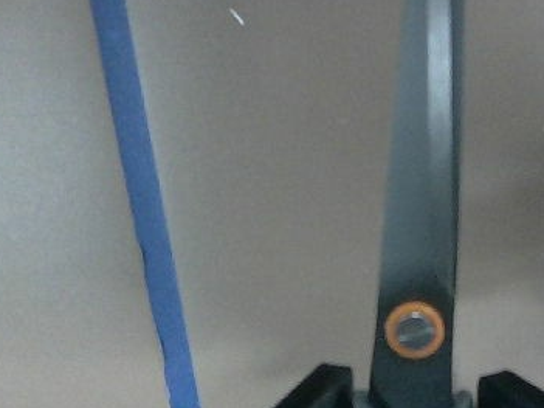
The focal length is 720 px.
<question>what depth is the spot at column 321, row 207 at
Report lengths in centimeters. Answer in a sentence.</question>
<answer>The camera sees the spot at column 321, row 207 at a depth of 20.4 centimeters.</answer>
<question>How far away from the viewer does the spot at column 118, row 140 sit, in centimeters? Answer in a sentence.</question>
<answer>The spot at column 118, row 140 appears at a camera distance of 21.0 centimeters.</answer>
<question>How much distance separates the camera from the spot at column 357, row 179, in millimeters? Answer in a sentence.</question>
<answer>The depth of the spot at column 357, row 179 is 201 millimeters.</answer>
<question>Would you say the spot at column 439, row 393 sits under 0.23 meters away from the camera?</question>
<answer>Yep</answer>
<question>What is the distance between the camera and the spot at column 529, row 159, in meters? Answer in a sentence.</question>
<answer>Looking through the camera, the spot at column 529, row 159 is about 0.191 meters away.</answer>
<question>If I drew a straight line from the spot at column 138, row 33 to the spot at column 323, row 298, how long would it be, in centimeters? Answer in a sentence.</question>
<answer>The spot at column 138, row 33 and the spot at column 323, row 298 sit about 9.0 centimeters from each other.</answer>
